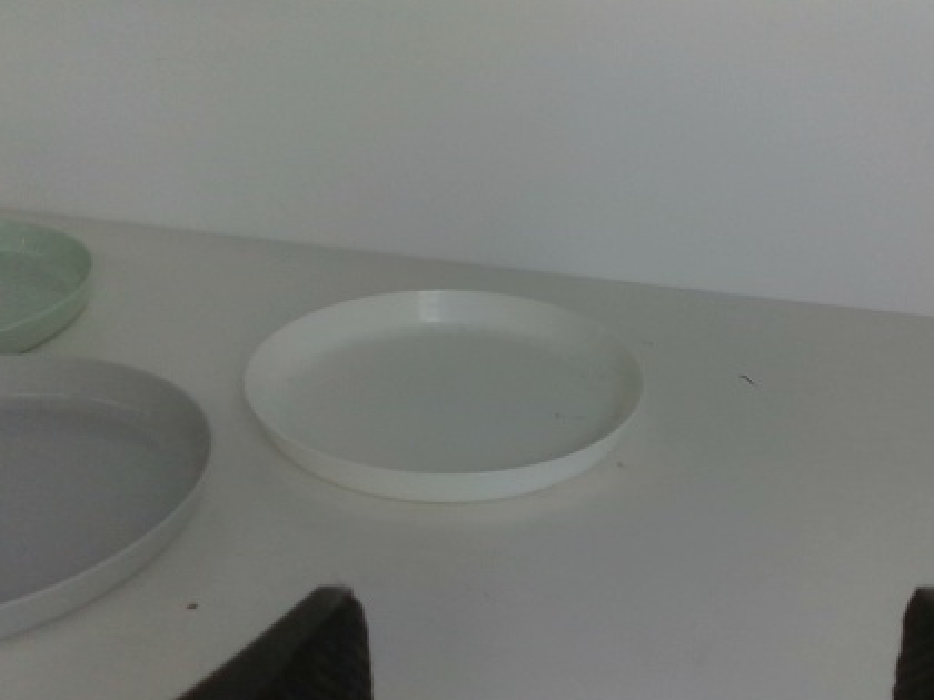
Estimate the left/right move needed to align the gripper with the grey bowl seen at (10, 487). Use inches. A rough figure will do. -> 9 inches left
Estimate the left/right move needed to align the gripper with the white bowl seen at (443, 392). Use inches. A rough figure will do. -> 3 inches left
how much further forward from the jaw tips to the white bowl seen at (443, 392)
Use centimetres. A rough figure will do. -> ~36 centimetres
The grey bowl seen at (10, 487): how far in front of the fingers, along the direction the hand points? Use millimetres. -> ~262 millimetres
